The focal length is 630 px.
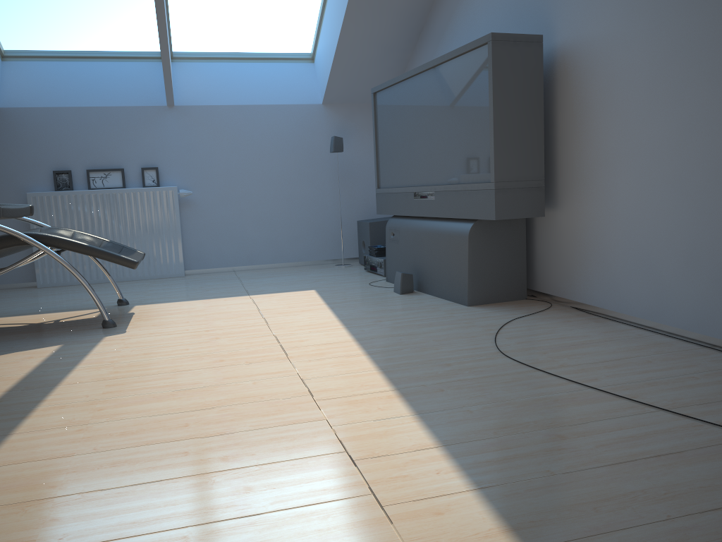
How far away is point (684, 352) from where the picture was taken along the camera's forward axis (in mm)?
2426

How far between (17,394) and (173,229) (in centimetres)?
333

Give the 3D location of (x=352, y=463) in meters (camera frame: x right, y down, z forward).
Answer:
(-0.02, 0.49, 1.58)

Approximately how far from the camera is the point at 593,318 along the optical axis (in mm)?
3096

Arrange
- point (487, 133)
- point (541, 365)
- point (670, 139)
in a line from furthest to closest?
point (487, 133)
point (670, 139)
point (541, 365)

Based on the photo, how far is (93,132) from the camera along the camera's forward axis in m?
5.36

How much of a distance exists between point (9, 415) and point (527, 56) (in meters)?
2.84

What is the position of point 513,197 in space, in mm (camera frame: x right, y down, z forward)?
(809, -391, 3314)

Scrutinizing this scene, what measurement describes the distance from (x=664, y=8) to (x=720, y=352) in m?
1.41

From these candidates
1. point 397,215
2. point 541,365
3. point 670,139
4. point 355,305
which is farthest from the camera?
point 397,215

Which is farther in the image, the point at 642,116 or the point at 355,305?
the point at 355,305

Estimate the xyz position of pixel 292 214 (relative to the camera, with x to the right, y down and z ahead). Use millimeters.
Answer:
(-640, -534, 5882)

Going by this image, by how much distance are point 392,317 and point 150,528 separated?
214 centimetres

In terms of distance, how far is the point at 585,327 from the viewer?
291 cm

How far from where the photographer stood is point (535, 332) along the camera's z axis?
2875 millimetres

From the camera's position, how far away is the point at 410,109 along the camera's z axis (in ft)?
13.6

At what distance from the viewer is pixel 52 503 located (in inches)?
56.8

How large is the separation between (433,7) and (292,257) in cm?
251

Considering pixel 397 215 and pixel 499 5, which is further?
pixel 397 215

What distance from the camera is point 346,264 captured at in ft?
19.2

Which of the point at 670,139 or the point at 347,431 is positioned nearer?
the point at 347,431

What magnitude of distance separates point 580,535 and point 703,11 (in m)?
2.11

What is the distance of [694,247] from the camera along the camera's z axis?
253cm
